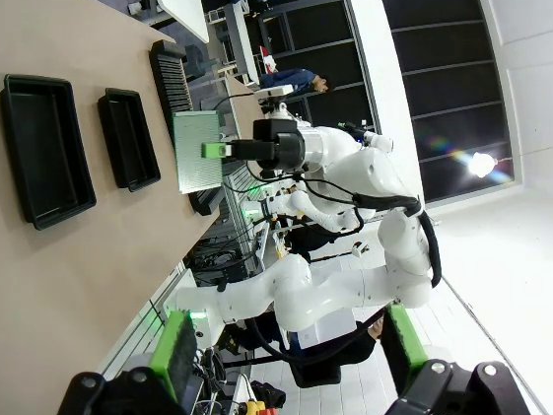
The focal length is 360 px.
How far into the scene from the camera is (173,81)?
915 millimetres

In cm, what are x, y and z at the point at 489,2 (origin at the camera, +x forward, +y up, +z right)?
(396.3, 303.4, 312.2)

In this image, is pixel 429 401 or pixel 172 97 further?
pixel 172 97

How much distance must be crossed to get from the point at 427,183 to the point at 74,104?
5.263 metres

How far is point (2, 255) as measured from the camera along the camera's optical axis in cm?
30.8

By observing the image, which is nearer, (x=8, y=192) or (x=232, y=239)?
(x=8, y=192)

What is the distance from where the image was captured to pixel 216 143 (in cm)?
53.3

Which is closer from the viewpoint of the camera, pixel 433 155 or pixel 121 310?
pixel 121 310

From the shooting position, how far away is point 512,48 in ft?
12.727

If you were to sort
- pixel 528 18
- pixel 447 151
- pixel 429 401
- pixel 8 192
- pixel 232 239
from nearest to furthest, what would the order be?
pixel 429 401 < pixel 8 192 < pixel 232 239 < pixel 528 18 < pixel 447 151

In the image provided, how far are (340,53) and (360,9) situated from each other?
732 mm

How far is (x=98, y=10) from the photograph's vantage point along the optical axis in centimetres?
57.3

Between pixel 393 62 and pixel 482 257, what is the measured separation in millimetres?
2917

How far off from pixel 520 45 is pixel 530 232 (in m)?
2.521

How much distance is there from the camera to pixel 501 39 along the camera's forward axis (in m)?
4.043

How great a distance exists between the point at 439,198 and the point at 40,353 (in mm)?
5504

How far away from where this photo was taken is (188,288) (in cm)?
104.0

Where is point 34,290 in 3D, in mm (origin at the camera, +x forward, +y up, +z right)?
(345, -98, -287)

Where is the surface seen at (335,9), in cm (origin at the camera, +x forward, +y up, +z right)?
(456.7, 287.2, 83.8)

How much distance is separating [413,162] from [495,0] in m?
2.807

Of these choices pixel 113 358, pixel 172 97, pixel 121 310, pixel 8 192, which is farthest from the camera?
pixel 172 97

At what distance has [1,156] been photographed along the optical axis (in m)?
0.327

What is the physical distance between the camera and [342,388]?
2.680m
